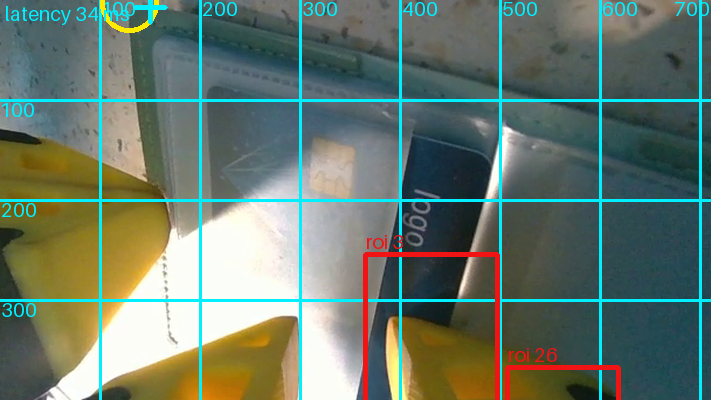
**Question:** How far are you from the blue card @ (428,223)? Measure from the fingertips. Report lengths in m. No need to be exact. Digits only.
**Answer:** 0.03

